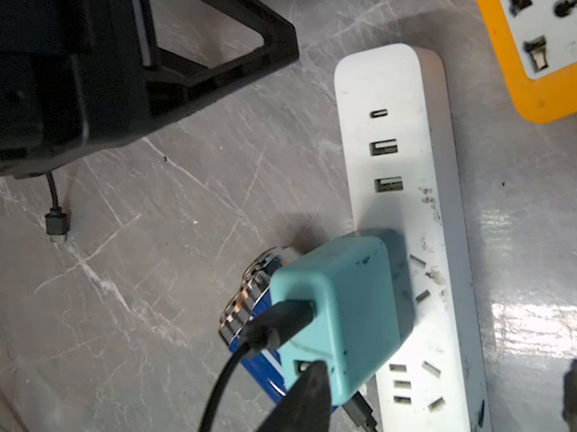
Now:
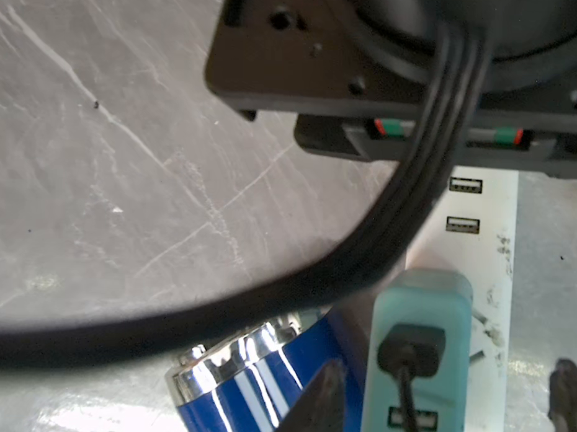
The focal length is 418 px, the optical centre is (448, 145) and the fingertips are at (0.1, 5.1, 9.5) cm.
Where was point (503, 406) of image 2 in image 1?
[456, 335]
